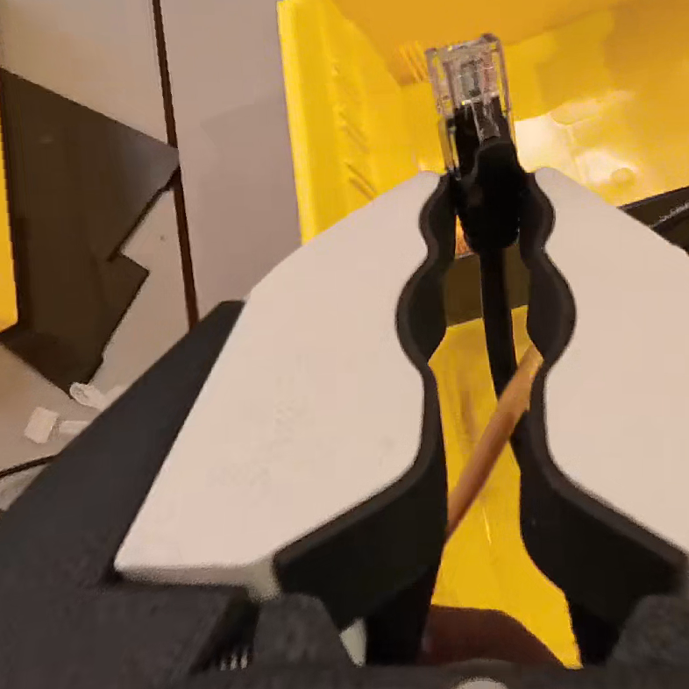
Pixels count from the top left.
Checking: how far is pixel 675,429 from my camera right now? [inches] I'd say 2.8 inches.
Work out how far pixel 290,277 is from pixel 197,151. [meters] I get 0.321 meters.
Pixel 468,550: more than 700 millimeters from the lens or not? no
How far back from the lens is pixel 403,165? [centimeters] About 31.5 centimeters.
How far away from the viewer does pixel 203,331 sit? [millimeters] Maybe 95 millimeters.
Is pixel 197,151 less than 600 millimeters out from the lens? yes
